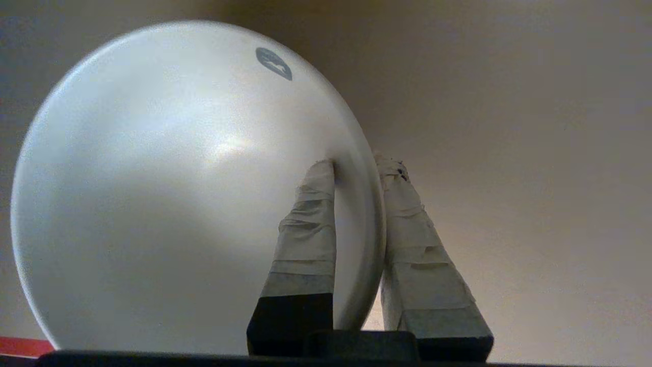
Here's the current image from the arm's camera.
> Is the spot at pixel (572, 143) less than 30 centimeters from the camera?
yep
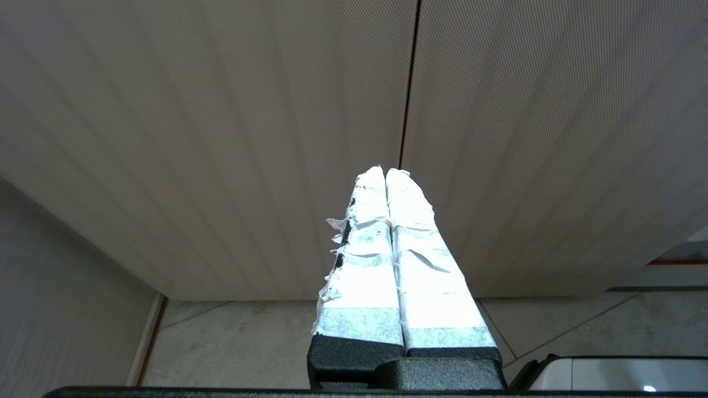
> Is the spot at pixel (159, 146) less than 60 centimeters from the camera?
yep
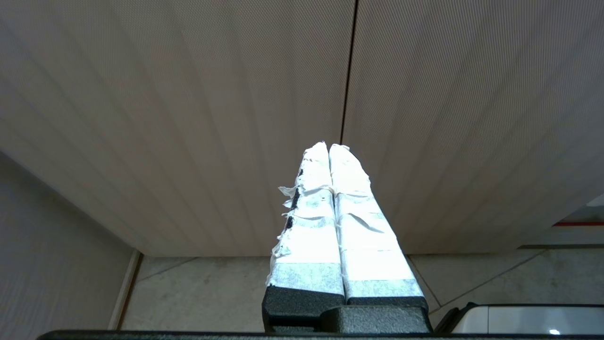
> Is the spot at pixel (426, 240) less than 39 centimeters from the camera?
nope
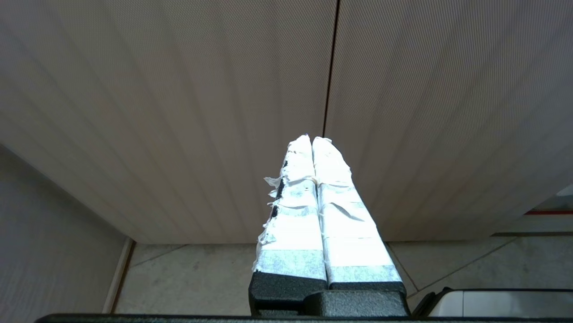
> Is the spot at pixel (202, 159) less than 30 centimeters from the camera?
nope
